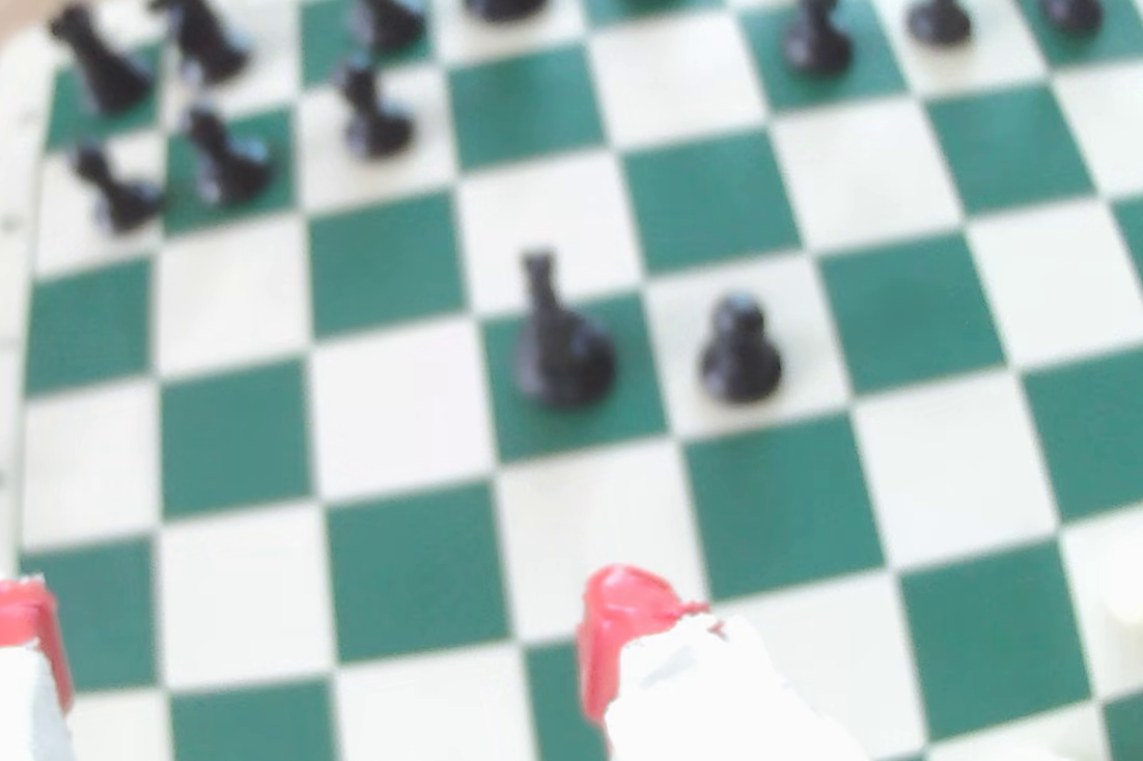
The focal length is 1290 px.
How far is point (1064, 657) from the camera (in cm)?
20.9
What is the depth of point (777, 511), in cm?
23.1
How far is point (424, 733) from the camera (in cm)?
22.7
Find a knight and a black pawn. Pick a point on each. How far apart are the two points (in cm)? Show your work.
Knight: pixel (559, 342), depth ≈ 24.2 cm
Black pawn: pixel (740, 349), depth ≈ 23.7 cm
Difference across the image ≈ 3.4 cm
Depth difference = 24.2 - 23.7 = 0.5 cm
Distance = √(difference across the image² + depth difference²) = √(3.4² + 0.5²) = 3.4 cm
